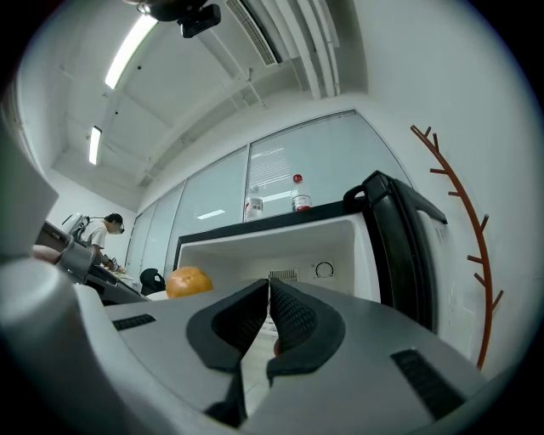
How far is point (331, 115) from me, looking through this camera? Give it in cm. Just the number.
91.0

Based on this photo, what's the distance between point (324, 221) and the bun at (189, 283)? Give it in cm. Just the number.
21.3

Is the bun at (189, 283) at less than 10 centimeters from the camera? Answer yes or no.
No

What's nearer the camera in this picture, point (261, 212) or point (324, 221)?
point (324, 221)

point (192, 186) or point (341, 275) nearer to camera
point (341, 275)

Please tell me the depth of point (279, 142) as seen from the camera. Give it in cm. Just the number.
103.5

